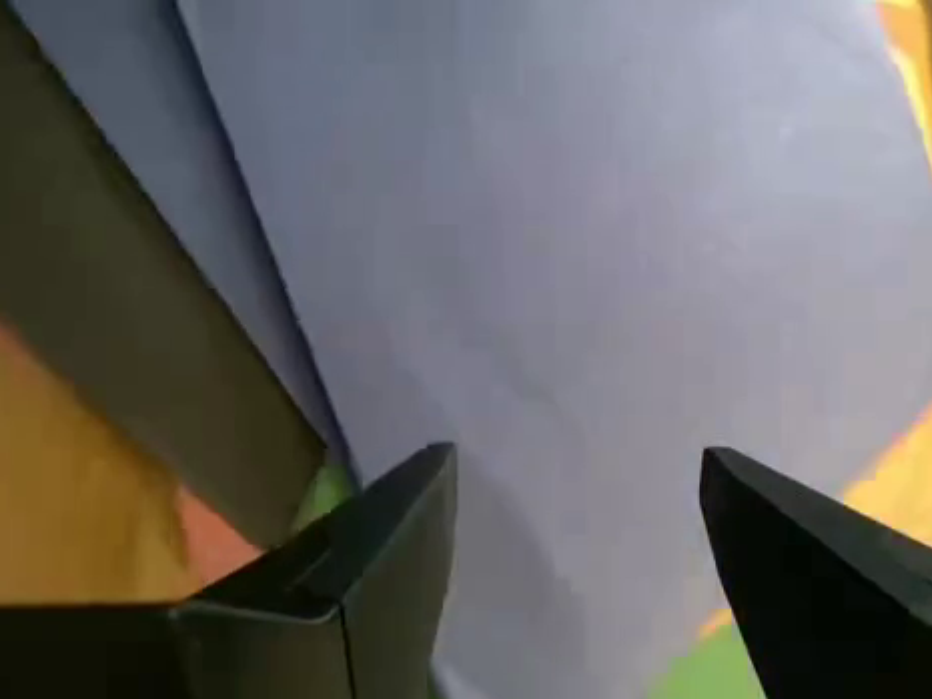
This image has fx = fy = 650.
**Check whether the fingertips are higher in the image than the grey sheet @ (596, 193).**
No.

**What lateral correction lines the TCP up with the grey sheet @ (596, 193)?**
Around 1.0 cm to the right.

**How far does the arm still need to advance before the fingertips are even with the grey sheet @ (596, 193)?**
10.2 cm.

